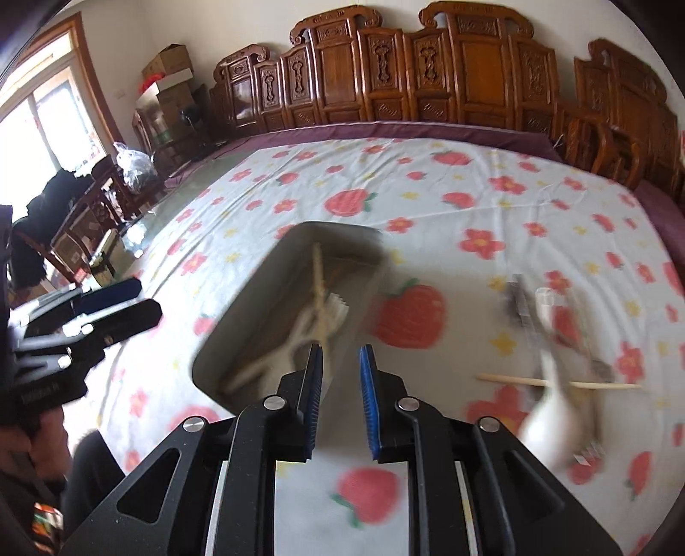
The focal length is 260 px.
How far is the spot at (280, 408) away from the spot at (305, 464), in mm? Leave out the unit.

144

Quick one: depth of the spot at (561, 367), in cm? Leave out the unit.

17.1

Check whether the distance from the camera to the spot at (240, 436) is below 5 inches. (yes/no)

Yes

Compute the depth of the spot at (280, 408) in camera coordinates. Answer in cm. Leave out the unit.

7.5

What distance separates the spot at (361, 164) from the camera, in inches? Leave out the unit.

19.2

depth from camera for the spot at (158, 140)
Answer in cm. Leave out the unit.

132.5

